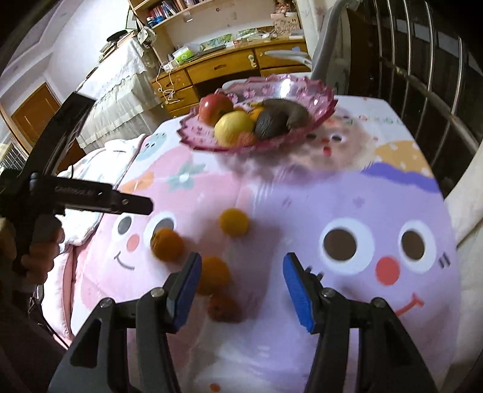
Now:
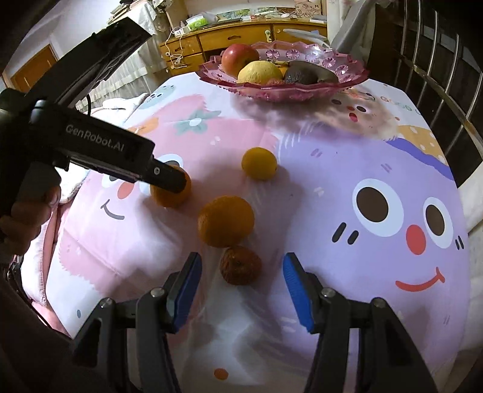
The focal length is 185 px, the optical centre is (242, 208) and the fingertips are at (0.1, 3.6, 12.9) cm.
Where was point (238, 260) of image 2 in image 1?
[218, 306]
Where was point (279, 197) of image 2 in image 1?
[254, 249]
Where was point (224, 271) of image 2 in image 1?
[209, 313]
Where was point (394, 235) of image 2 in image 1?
[362, 272]
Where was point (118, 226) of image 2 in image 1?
[130, 276]
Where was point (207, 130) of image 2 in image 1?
[194, 187]
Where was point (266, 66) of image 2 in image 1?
[236, 119]
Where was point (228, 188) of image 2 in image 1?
[213, 242]
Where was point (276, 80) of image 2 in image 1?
[246, 134]
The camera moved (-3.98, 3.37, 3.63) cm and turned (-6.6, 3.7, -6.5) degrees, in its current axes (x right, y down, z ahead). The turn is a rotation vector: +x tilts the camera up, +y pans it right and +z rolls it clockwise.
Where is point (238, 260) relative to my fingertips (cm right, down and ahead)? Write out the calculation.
Match in image 1: (218, 306)
Lens distortion: too large to triangulate
Depth by eye ≈ 12.7 cm
Right of the camera ≈ -0.2 cm
Down from the camera ≈ 3.7 cm
From the fingertips = (right, down, depth) − fingertips = (-0.2, 3.7, 12.7) − (0.1, 3.6, 12.9) = (-0.3, 0.1, -0.2) cm
Between the fingers? yes
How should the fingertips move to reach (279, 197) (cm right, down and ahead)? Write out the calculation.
Match in image 1: (254, 249)
Lens distortion: small
With the camera's turn undone = (254, 249) rotated by (6.6, -3.7, 6.5) degrees = (239, 227)
Disparity in x = 239 − 279 = -40 px
Pixels from centre = 239 − 242 = -3 px
Depth = (focal length × move right − pixels from centre × move ahead) ÷ disparity = (185 × (-3.98) − (-3) × 3.63) ÷ (-40) = (-736.3 − (-10.89)) ÷ (-40) = -725.41 ÷ (-40) = 18.1 cm
Right of the camera = (x − centre x) × depth ÷ focal length = (279 − 242) × 18.1 ÷ 185 = 3.6 cm
Down from the camera = (y − centre y) × depth ÷ focal length = (197 − 208) × 18.1 ÷ 185 = -1.1 cm
From the fingertips = (right, down, depth) − fingertips = (3.6, -1.1, 18.1) − (0.1, 3.6, 12.9) = (3.5, -4.7, 5.2) cm
Between the fingers? no
